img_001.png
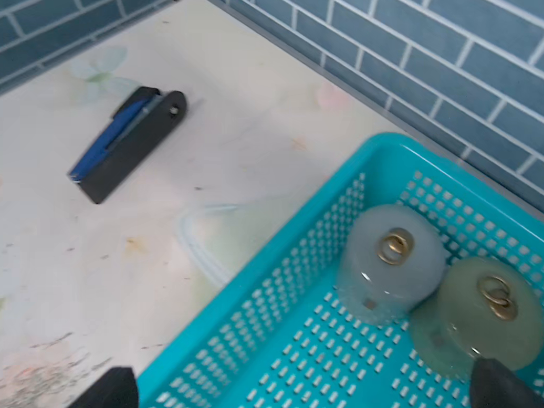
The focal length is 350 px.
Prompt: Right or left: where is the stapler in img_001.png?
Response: left

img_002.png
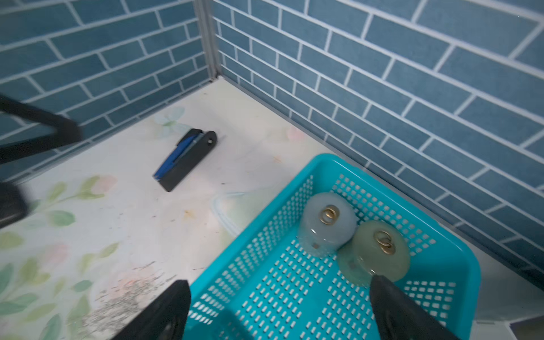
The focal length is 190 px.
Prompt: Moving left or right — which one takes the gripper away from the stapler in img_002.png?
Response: right

